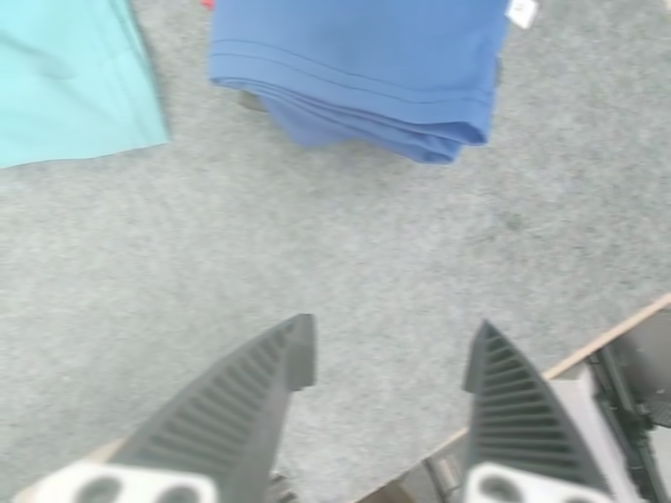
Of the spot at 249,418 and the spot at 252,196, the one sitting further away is the spot at 252,196.
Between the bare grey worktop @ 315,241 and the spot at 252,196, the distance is 1.8 in.
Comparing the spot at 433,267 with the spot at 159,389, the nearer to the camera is the spot at 159,389.
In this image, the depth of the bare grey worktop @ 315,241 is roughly 11.1 in.
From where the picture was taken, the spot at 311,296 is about 11.0 in away.
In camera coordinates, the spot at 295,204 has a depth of 11.0 in.
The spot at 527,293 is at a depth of 12.6 in.
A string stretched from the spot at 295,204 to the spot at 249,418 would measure 7.7 in.
